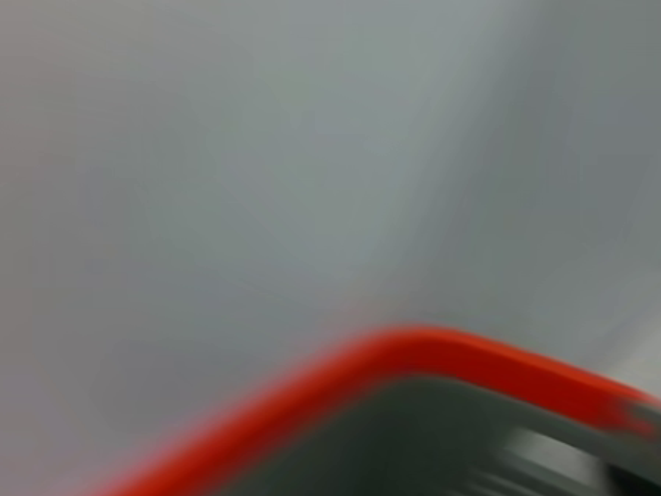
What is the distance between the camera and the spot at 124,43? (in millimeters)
296 mm.
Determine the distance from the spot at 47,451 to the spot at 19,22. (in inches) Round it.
6 in.
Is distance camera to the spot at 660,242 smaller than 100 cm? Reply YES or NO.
YES.
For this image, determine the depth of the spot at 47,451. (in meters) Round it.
0.34 m.
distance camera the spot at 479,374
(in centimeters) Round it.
44 cm.
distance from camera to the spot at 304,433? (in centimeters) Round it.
44 cm.
